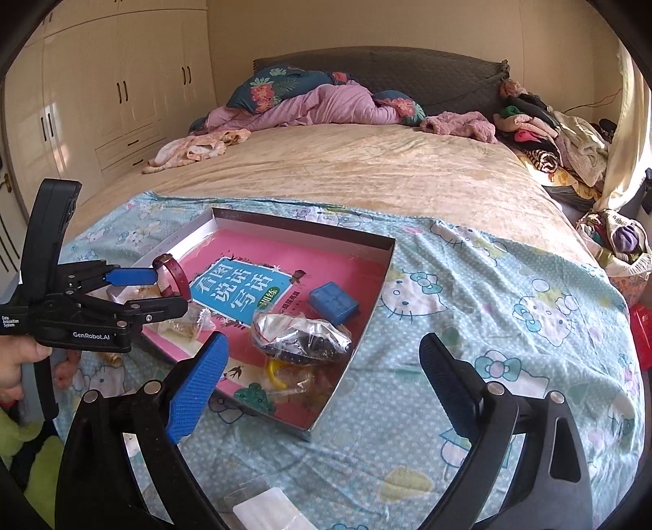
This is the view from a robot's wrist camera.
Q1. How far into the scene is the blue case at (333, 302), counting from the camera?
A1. 22.7 cm

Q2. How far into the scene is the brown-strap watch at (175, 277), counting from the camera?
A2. 22.1 cm

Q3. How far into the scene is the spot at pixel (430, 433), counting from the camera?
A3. 14.4 cm

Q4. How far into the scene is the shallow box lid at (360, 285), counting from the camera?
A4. 27.7 cm

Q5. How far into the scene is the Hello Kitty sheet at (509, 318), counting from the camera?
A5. 21.3 cm

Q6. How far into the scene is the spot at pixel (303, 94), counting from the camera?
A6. 122.1 cm

